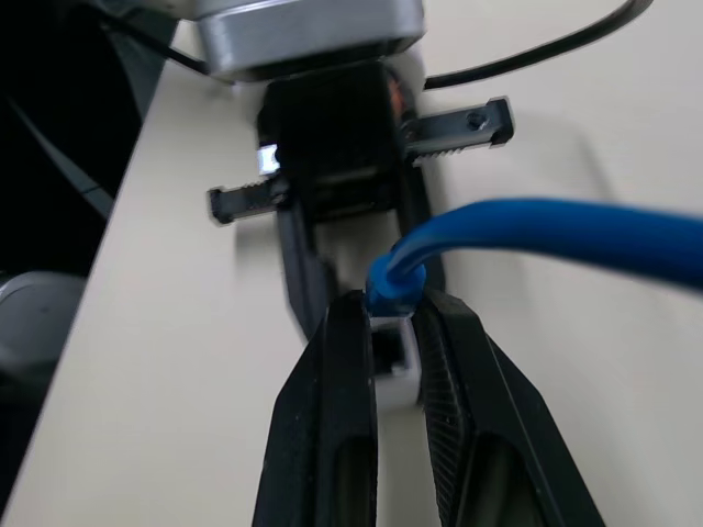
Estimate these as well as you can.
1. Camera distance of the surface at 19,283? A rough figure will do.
32 centimeters
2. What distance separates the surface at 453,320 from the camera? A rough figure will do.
7 centimeters
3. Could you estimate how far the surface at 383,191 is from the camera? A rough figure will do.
15 centimeters
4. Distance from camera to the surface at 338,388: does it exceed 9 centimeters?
no
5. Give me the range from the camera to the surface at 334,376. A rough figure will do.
7 centimeters
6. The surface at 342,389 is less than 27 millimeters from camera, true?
no
